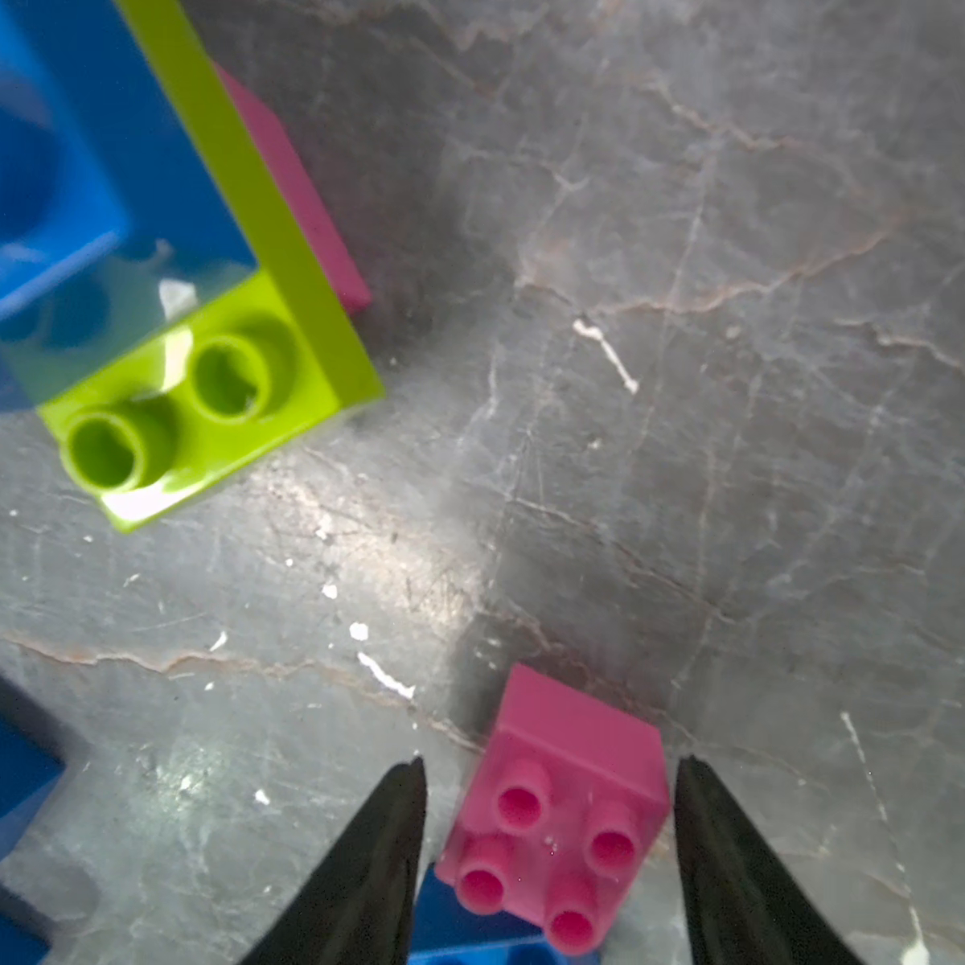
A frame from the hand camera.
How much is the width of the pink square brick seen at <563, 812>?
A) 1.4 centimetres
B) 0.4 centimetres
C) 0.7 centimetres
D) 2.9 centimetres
D)
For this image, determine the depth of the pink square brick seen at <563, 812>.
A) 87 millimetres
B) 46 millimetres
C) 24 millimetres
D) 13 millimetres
A)
